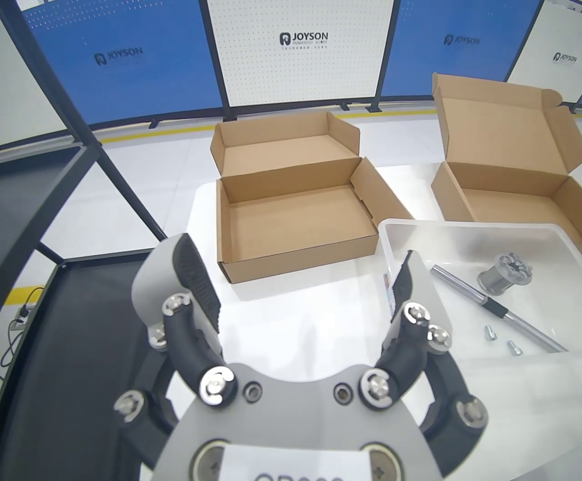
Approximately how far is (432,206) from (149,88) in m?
2.193

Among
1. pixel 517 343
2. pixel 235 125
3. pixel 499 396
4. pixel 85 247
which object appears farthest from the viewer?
pixel 85 247

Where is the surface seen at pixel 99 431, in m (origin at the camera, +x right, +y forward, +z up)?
(-0.354, 0.370, -0.362)

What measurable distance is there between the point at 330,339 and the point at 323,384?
0.280m

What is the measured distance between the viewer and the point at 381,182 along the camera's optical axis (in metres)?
0.427

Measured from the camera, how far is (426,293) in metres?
0.091

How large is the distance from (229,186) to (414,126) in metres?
2.161

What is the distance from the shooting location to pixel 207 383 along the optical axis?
0.197 ft

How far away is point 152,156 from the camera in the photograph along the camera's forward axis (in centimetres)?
167.8

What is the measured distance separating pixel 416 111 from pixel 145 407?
2.820 metres

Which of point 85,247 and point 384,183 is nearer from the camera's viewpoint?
point 384,183

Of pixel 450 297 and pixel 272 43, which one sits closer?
pixel 450 297

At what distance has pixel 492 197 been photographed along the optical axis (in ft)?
1.557

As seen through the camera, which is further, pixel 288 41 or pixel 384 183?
pixel 288 41

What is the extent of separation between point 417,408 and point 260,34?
85.39 inches

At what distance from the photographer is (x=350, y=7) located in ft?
4.783

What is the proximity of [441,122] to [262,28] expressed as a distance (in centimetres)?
168.2

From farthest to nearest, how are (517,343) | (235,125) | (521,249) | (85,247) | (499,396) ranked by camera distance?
(85,247), (235,125), (521,249), (517,343), (499,396)

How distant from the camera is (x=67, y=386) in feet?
1.392

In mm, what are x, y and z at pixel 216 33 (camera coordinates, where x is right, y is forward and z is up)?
(-505, 1478, 1488)

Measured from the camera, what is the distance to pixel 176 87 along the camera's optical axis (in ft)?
5.572

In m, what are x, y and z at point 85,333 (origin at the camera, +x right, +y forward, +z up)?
(-0.491, 0.499, -0.227)

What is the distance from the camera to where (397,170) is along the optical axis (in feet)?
1.822
